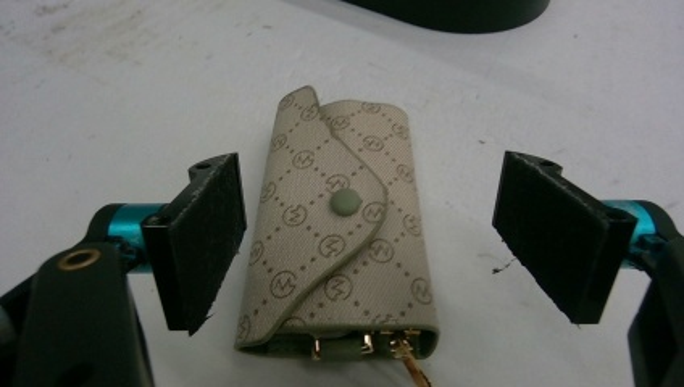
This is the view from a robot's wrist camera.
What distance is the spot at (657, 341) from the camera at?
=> About 61 millimetres.
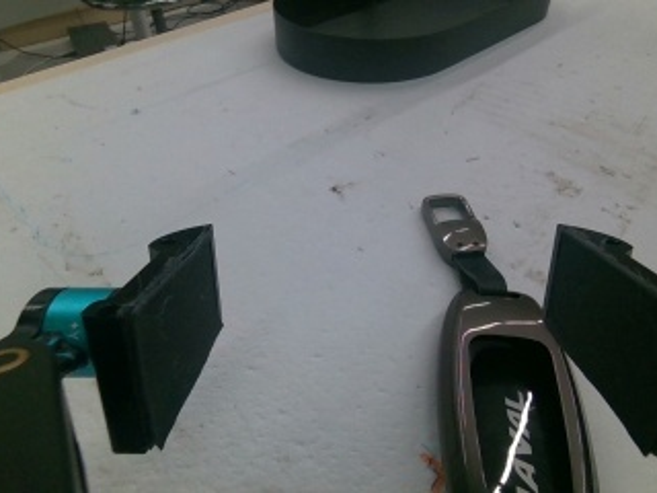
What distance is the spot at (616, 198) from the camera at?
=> About 217 millimetres.
